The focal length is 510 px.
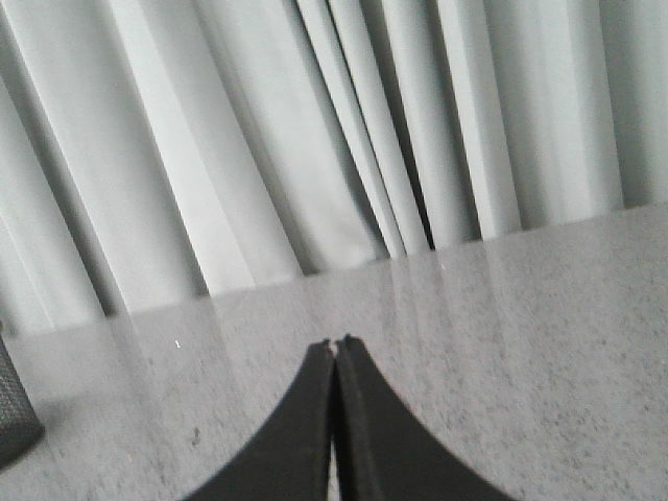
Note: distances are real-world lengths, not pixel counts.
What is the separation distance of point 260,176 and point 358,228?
0.143 meters

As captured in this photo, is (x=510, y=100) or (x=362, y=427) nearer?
(x=362, y=427)

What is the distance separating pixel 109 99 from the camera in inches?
25.40

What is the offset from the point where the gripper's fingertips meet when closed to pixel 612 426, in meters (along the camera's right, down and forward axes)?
(0.138, 0.063, 0.143)

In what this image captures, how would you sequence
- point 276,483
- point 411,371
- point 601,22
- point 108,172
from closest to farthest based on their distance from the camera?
point 276,483, point 411,371, point 601,22, point 108,172

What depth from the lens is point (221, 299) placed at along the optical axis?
0.646 m

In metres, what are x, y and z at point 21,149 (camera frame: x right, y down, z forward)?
(-0.406, -0.115, 0.661)

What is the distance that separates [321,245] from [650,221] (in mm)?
379

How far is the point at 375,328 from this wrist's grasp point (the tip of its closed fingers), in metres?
0.332

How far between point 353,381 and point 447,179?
56.2 centimetres

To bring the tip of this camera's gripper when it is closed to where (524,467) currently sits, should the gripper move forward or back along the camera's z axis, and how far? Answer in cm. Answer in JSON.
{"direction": "forward", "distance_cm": 13.3}

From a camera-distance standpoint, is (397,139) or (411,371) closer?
(411,371)

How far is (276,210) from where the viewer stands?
2.184 ft

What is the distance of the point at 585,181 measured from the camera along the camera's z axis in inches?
24.14

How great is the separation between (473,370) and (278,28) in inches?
18.06

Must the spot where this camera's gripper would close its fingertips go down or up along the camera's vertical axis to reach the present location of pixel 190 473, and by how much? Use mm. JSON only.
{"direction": "down", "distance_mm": 111}

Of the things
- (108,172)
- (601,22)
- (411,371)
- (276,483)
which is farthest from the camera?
(108,172)

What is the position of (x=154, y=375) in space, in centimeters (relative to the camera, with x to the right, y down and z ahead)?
(-16.9, 12.5, 47.3)

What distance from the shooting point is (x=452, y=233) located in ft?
2.110

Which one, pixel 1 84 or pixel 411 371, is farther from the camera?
pixel 1 84

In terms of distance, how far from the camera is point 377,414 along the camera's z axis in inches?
3.17

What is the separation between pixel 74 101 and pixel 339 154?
33.0cm

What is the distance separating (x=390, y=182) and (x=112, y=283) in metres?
0.411

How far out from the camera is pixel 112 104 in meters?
0.647

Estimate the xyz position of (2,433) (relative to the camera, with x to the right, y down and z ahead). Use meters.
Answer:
(-0.252, 0.146, 0.386)

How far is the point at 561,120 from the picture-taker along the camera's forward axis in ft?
1.976

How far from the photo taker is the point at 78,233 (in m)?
0.704
